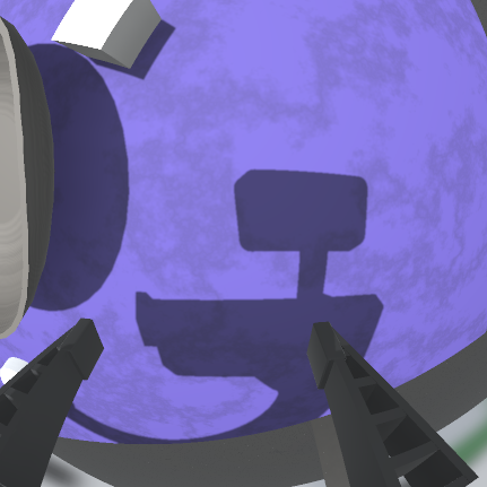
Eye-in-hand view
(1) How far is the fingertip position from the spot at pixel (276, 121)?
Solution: 9.8 centimetres in a straight line.
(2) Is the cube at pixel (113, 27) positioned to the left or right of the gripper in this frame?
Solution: Confirmed: left.
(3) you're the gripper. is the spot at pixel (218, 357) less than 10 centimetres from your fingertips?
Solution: yes
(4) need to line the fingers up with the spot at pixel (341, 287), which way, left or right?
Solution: My answer: right.
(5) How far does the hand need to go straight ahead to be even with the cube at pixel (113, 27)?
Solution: It's 1.0 centimetres.
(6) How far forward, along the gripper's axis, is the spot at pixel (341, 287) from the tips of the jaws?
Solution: Roughly 4.2 centimetres.
